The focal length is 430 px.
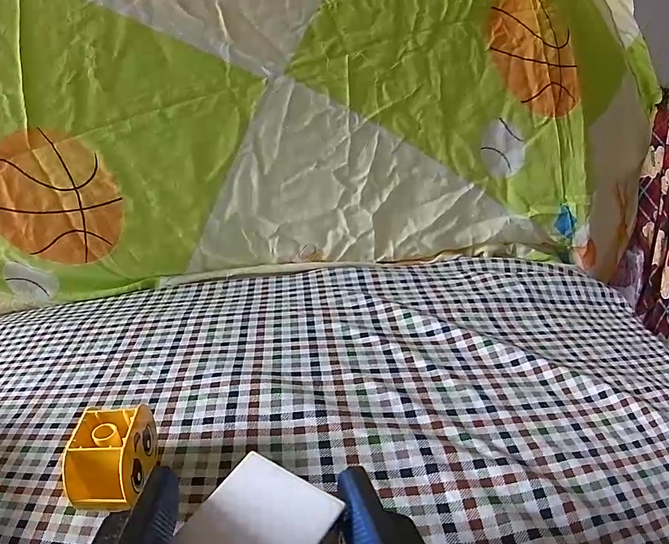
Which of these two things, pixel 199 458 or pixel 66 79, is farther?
pixel 66 79

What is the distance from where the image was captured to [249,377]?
279mm

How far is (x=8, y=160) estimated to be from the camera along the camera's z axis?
13.04 inches

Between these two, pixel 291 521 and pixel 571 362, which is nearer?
pixel 291 521

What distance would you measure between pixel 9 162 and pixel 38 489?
0.333 m

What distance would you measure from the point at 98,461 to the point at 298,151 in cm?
33.5

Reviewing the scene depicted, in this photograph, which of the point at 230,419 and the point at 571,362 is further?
the point at 571,362

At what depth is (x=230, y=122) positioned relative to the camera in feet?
1.266

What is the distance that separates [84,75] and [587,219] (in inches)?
22.56

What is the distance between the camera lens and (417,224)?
0.461 meters

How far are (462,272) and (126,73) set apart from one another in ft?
1.269

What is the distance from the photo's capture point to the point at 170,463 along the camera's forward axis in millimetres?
202

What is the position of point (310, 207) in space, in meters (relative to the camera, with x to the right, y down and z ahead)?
(-0.023, -0.067, 0.436)

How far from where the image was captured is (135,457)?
16.6 cm

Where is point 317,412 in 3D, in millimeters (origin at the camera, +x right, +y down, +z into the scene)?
(-9, 83, 242)

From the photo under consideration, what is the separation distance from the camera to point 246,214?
1.391 ft

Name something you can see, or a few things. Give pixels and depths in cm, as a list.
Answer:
- white toy block (258, 541): 8.4 cm
- checked tablecloth (459, 389): 26.8 cm

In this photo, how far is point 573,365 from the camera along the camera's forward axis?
0.286 m
